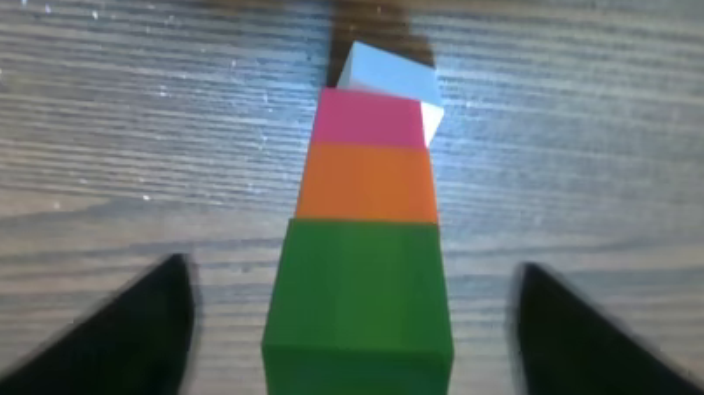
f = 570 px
In gripper coordinates, how is the white cube @ 392,72 offset from the fingertips? Measure in cm. Reply in plain English.
1.0 cm to the right, 0.9 cm up and 7.1 cm forward, relative to the hand.
Guess how far the green cube @ 357,291 is from the lens. Measure in cm. Tell me briefly.
Approximately 8.4 cm.
